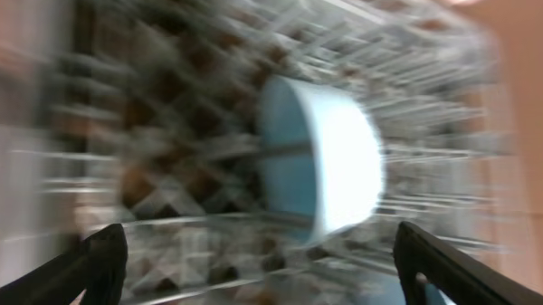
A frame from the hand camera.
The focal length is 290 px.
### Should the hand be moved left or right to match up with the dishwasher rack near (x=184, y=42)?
left

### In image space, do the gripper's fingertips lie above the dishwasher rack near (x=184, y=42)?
no

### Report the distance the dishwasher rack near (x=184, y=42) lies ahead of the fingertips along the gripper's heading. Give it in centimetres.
19.0

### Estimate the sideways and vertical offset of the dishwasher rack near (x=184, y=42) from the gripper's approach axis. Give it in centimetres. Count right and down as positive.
-6.8, -4.3

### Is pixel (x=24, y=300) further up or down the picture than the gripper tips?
down

